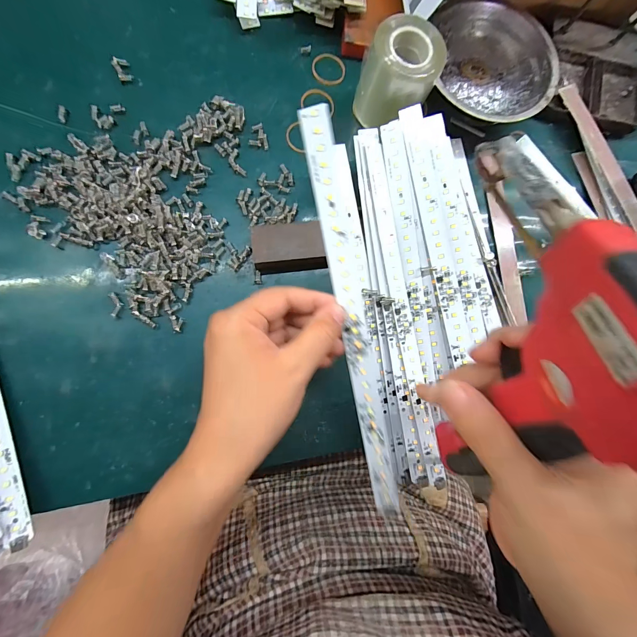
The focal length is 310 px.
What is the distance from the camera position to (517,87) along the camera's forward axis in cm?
32.1

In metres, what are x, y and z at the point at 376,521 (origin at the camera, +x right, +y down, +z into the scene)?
(0.053, 0.187, 0.290)

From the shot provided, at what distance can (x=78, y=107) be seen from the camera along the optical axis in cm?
26.4

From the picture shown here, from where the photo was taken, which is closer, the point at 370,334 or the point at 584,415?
the point at 584,415

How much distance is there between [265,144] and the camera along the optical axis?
0.285 m

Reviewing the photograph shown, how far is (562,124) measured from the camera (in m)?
0.334

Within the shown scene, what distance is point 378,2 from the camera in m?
0.294

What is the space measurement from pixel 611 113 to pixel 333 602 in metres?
0.525

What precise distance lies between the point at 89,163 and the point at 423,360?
1.059ft

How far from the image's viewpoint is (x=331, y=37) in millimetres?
307

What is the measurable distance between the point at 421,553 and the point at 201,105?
1.434 ft

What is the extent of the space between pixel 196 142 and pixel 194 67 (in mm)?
75

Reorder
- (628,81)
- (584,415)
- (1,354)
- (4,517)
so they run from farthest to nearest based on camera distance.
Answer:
(628,81) > (1,354) > (4,517) > (584,415)

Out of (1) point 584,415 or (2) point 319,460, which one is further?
(2) point 319,460

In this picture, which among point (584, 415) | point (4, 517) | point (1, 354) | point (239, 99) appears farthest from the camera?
point (239, 99)

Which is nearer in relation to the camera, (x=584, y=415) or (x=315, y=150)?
(x=584, y=415)

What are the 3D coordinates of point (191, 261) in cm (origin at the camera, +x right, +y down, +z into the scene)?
(-10.5, -4.7, 26.1)

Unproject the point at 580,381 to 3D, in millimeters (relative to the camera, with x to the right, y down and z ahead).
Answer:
(101, 24, 121)

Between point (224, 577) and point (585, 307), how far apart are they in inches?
12.80

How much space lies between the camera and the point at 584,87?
0.332 m

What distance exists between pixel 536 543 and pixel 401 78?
31.0cm

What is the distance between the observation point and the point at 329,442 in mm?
264

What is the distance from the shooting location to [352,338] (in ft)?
0.723
